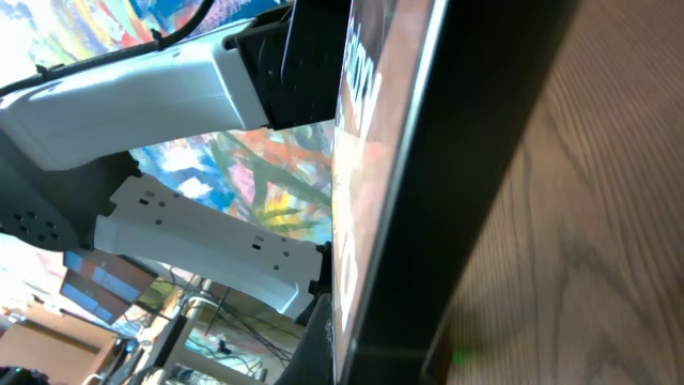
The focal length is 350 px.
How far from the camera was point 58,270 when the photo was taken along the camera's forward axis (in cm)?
210.1

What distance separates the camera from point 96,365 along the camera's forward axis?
2.967 meters

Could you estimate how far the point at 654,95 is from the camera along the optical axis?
1.160ft

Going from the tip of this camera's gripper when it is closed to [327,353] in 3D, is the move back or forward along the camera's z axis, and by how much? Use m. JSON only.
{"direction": "back", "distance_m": 0.027}

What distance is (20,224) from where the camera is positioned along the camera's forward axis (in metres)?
0.254

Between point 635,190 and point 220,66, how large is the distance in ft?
1.200

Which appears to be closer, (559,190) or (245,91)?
(245,91)

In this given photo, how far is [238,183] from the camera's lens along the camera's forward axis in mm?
1169

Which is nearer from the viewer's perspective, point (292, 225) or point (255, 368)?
point (292, 225)

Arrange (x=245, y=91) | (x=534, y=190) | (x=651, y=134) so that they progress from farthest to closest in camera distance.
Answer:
(x=534, y=190)
(x=651, y=134)
(x=245, y=91)

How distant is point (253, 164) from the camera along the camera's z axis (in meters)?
1.086

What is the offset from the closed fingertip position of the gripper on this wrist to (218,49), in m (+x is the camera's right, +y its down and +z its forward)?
(-0.062, -0.108, 0.084)

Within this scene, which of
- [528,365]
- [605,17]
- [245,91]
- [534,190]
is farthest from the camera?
[605,17]

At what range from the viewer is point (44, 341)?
2.987 metres

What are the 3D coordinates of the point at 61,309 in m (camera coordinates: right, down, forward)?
(-2.123, 0.909, 2.626)

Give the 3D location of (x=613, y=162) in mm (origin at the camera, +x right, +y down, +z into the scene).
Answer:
(278, -29, 347)

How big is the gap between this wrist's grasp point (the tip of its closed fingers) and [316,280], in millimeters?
241

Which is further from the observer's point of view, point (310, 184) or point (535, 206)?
point (310, 184)

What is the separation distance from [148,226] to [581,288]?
0.379 m

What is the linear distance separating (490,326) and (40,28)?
1241mm

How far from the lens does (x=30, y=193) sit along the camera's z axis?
24.1cm

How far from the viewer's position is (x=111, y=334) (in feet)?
9.345

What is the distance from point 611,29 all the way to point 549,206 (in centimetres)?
27.5

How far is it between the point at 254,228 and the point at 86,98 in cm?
17.1

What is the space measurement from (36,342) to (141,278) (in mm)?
2547

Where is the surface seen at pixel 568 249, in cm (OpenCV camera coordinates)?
(22.3, 5.7, 33.5)

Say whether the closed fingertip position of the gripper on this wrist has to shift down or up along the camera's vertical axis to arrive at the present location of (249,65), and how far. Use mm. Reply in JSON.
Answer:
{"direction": "up", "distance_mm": 101}
